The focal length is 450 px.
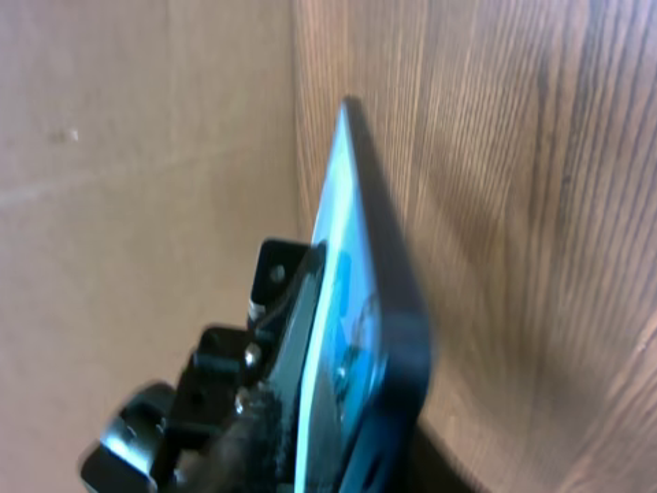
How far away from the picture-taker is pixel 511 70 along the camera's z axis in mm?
304

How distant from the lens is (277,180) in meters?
0.516

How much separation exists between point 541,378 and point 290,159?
34.3 centimetres

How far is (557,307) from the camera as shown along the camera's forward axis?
1.139ft

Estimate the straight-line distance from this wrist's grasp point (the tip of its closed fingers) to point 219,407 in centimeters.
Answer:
11.1

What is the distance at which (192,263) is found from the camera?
0.482 m

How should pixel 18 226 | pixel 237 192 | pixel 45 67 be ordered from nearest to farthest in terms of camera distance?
1. pixel 45 67
2. pixel 18 226
3. pixel 237 192

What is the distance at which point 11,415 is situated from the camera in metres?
0.410

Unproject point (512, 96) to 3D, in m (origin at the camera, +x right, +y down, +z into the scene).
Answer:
(0.130, -0.106, 0.310)

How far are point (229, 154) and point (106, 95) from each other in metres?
0.130

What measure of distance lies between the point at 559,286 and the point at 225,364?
0.267 m

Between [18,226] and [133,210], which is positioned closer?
[18,226]

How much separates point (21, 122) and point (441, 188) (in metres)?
0.331

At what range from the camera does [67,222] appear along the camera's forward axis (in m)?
0.375

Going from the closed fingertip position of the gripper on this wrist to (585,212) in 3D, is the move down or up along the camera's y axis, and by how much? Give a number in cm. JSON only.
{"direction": "up", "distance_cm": 5.8}

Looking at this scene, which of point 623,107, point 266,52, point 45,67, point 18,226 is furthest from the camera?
point 266,52

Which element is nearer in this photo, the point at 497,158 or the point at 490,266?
the point at 497,158

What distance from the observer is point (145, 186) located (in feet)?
1.346

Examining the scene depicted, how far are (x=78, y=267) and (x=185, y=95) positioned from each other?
7.13 inches

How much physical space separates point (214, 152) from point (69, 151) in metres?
0.130

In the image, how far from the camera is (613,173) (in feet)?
0.923

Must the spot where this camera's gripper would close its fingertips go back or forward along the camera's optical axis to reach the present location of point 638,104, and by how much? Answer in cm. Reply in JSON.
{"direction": "forward", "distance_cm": 16.3}

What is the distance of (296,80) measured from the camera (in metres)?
0.470

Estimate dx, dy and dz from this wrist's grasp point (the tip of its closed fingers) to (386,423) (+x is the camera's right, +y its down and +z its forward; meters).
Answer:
(0.006, -0.010, -0.034)

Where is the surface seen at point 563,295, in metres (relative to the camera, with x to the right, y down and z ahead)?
(0.182, 0.038, 0.339)

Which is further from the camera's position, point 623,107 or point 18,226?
point 18,226

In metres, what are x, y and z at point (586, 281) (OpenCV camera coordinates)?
(0.190, 0.026, 0.321)
